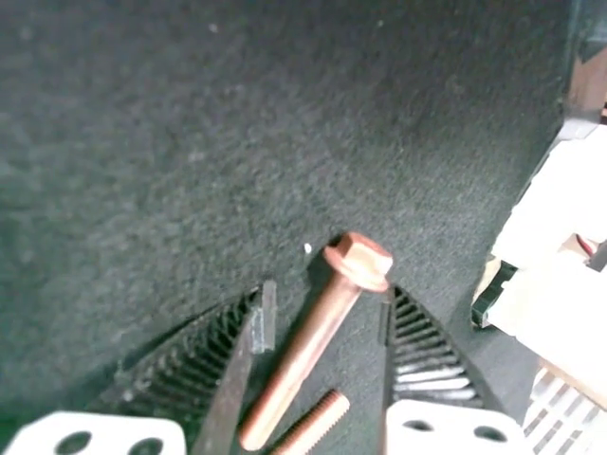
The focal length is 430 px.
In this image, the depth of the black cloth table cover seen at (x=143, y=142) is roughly 9 cm.
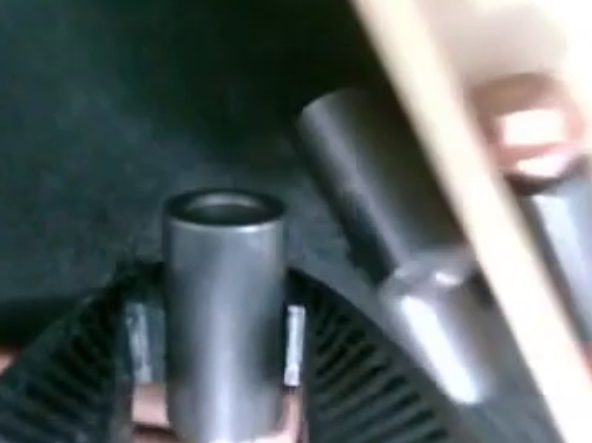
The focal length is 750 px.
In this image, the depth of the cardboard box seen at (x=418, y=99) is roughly 11 cm.
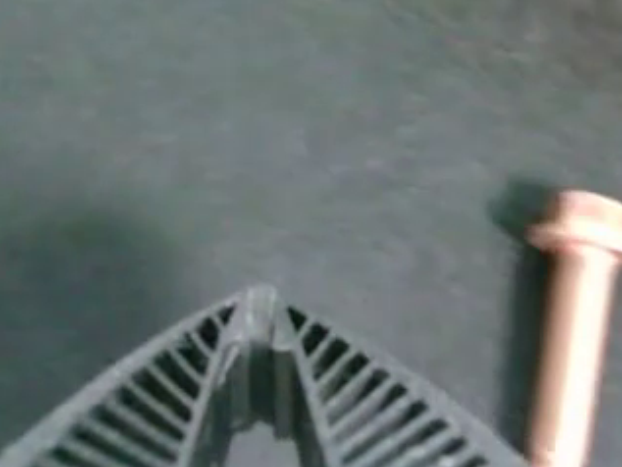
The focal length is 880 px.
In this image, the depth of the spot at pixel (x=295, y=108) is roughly 19 cm.
